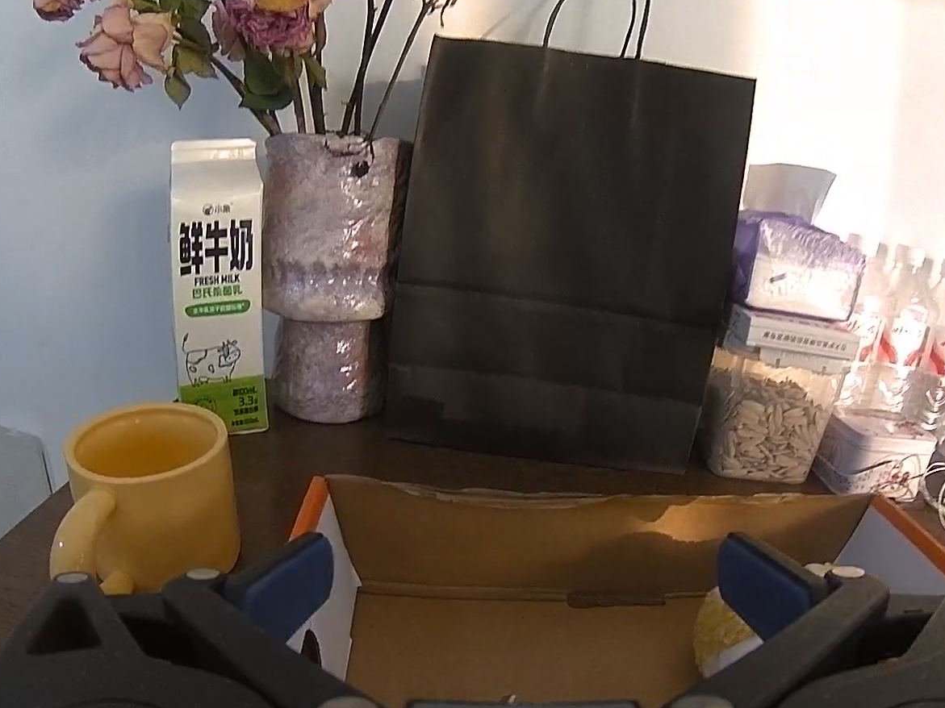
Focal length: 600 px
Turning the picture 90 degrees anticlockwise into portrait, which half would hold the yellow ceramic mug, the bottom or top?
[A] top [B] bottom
B

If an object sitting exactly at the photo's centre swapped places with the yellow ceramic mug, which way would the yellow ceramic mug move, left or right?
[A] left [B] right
B

